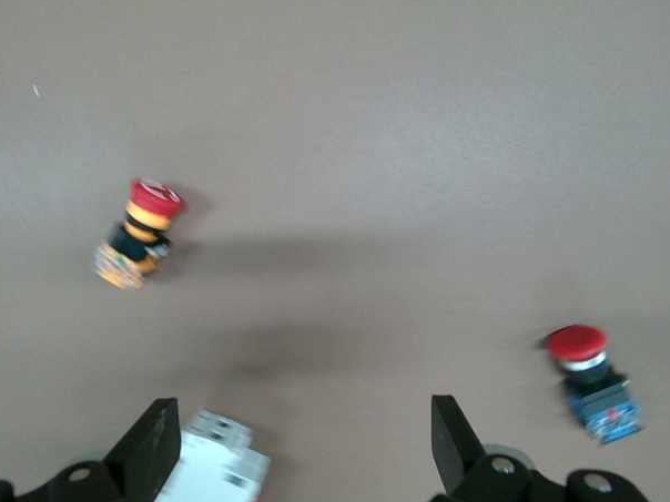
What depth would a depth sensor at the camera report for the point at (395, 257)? ~12.9 inches
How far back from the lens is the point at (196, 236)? ~13.2 inches
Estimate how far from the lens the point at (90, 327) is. ~13.8 inches
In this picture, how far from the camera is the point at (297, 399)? ~13.7 inches
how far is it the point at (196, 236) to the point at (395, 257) ~6.1 inches
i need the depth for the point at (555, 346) ~12.4 inches
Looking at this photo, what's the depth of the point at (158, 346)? ~13.7 inches
